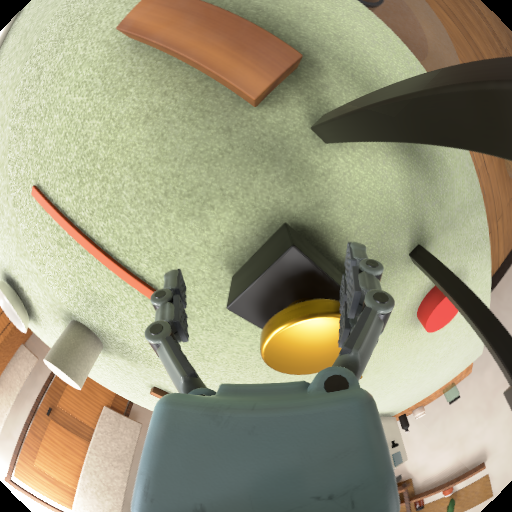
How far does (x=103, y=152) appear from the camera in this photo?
16.4cm

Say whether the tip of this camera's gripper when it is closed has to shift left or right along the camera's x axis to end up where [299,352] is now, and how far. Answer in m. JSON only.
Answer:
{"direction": "right", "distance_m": 0.031}

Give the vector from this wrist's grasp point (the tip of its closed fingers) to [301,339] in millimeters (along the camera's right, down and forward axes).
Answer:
(30, 50, 0)

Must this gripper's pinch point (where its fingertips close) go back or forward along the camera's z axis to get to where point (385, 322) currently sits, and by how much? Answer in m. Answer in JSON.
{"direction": "back", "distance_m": 0.068}

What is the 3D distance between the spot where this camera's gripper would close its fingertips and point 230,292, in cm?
7.3

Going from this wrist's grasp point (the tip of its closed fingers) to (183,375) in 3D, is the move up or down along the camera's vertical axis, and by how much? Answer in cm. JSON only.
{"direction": "down", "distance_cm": 3.5}

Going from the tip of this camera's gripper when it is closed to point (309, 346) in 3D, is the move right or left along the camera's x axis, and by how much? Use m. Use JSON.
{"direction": "right", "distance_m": 0.038}

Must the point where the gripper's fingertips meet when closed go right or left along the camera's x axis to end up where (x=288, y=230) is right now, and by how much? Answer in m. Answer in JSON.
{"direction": "right", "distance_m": 0.025}

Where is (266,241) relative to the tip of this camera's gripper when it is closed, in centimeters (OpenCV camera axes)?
(0.6, -2.8, 6.8)

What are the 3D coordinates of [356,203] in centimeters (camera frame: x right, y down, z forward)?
(10.5, -5.5, 19.3)

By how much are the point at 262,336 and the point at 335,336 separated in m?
0.058

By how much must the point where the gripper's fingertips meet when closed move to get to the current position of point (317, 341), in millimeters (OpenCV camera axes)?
(43, 54, 2)

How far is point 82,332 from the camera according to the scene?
11.67 inches

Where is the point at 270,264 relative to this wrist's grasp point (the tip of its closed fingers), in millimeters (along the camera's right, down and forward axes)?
(7, -6, 24)

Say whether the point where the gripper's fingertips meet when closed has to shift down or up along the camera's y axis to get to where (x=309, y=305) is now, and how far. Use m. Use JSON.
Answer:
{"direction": "down", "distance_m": 0.023}

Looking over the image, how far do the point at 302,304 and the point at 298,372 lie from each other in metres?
0.080

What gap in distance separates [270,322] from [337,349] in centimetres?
6.5

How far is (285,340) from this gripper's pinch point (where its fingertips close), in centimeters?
5.4

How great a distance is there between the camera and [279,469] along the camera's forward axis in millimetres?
28

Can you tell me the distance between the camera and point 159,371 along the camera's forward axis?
1.209 feet
